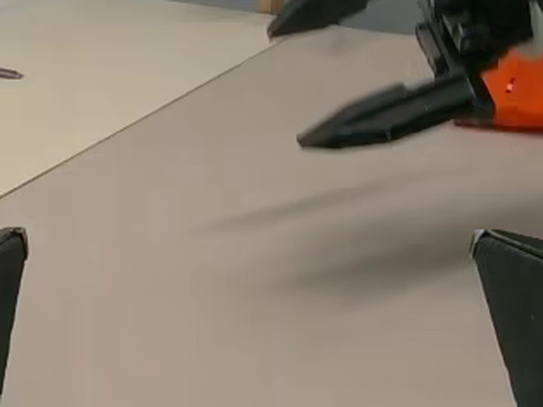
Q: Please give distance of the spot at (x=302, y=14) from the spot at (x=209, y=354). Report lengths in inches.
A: 6.8 inches
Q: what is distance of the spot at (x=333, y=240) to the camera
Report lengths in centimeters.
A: 39.0 centimeters
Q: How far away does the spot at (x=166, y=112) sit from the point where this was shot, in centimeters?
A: 56.4 centimeters
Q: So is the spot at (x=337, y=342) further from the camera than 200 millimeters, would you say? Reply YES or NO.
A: YES
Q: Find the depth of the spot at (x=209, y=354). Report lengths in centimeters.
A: 30.1 centimeters
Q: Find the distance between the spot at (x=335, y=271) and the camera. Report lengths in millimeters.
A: 363 millimeters
